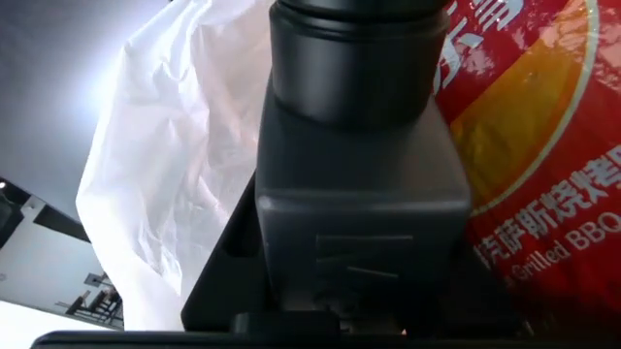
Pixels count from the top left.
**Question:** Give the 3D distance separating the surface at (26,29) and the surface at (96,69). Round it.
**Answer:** approximately 7 cm

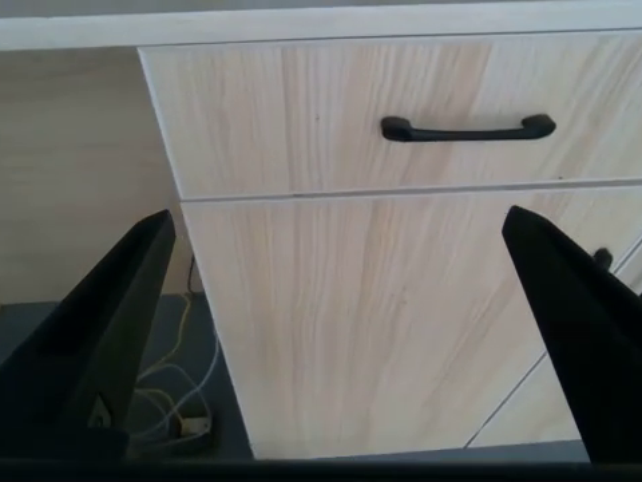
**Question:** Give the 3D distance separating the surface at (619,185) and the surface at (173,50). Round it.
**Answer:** approximately 39 cm

